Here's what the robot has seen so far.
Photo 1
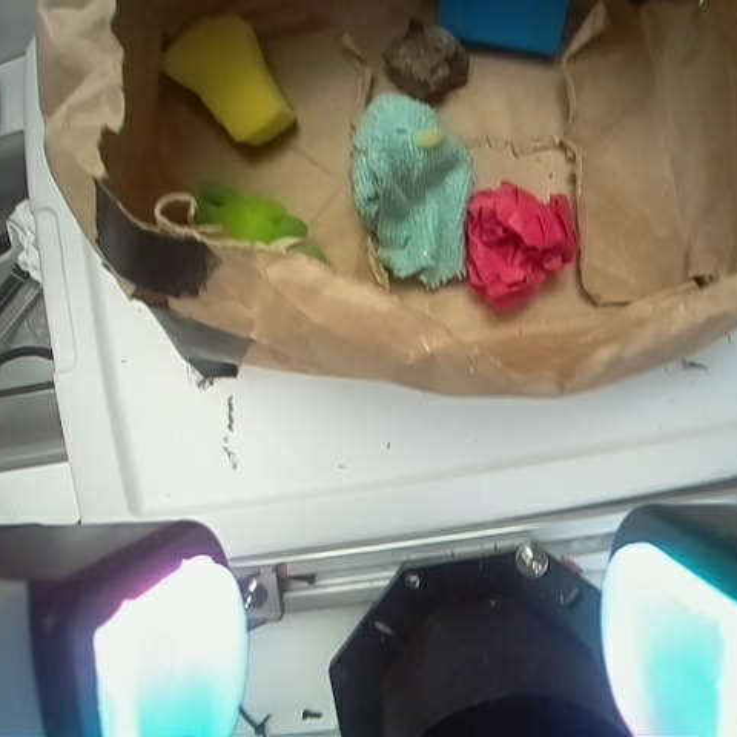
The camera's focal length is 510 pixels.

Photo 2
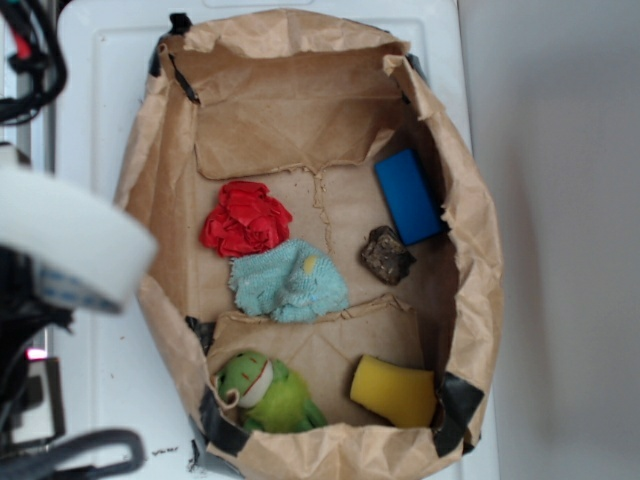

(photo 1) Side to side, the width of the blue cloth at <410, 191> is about 0.05 metres.
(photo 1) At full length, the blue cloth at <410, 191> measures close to 0.08 metres.
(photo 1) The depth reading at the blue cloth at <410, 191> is 0.22 metres.
